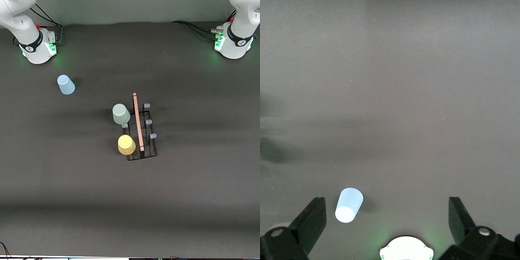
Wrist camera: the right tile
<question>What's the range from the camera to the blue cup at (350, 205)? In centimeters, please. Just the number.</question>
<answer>60.8</answer>
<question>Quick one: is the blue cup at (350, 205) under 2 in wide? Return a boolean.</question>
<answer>false</answer>
